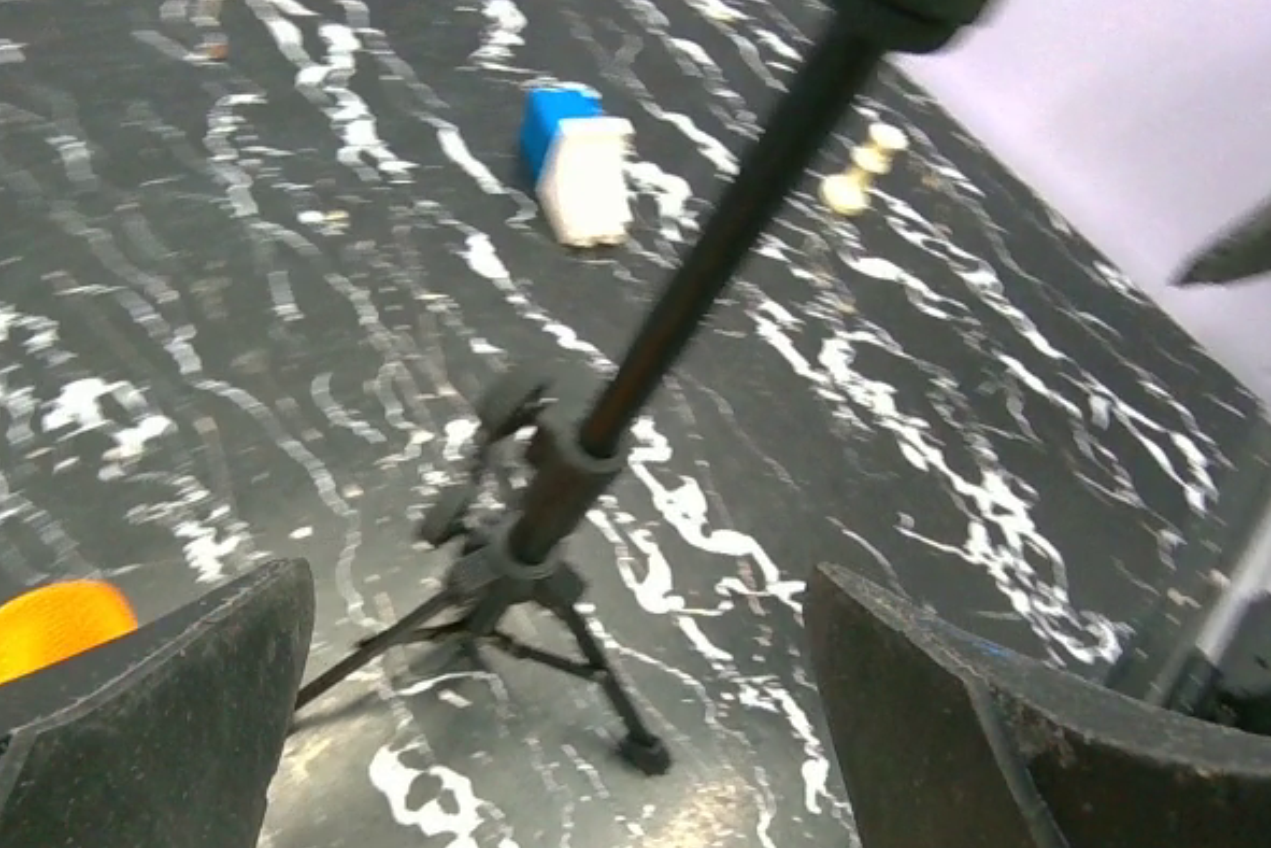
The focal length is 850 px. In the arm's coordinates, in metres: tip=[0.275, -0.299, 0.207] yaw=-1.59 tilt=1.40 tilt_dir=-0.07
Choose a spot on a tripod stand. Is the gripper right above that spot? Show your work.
Tripod stand: at (893, 7)
Going straight down, the gripper lands at: (413, 775)
Offset right in the image ≈ 0.012 m
Offset up in the image ≈ 0.034 m
Image right, in the arm's axes = (cos(yaw), sin(yaw)) = (cos(-1.59), sin(-1.59)) = (-0.019, -1.000)
Image up, in the arm's axes = (-sin(yaw), cos(yaw)) = (1.000, -0.019)
Move = offset right · image right + offset up · image up = 0.012 · (-0.019, -1.000) + 0.034 · (1.000, -0.019) = (0.034, -0.013) m
Goal = tip + move = (0.275, -0.299) + (0.034, -0.013) = (0.309, -0.312) m
Length of the move = √(0.034² + (-0.013)²) = 0.036 m
Lined up (within 0.02 m)? 0.036 ≥ 0.02, so no
